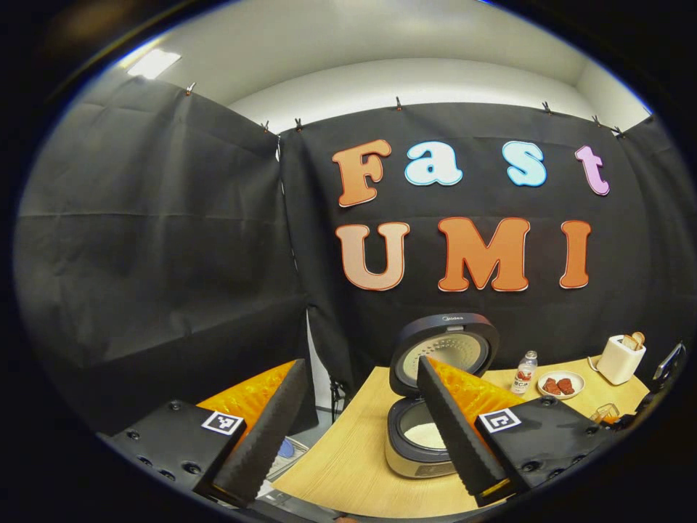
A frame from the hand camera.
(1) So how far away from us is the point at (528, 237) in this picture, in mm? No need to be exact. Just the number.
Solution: 638
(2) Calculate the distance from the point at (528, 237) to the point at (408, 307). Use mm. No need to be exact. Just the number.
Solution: 547
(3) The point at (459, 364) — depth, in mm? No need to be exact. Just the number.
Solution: 375
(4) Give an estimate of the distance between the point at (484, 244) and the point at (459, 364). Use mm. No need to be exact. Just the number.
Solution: 510
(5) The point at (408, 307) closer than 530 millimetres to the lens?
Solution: nope
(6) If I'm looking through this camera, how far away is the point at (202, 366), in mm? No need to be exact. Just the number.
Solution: 507
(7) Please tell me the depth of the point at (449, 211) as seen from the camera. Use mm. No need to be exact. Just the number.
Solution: 748
